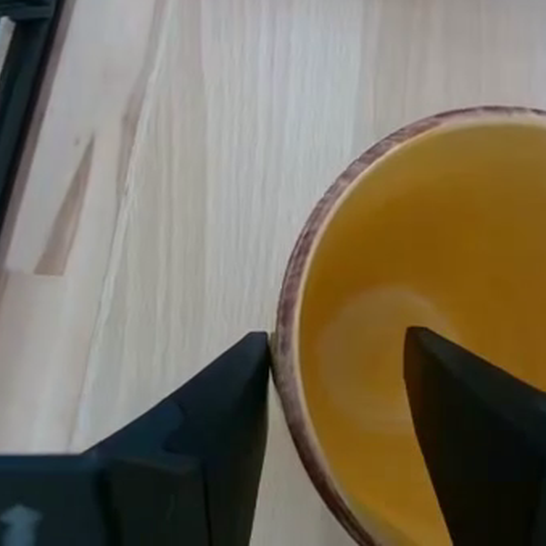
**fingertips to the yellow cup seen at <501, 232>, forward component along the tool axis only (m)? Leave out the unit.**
0.026

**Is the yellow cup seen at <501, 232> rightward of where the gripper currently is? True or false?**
True.

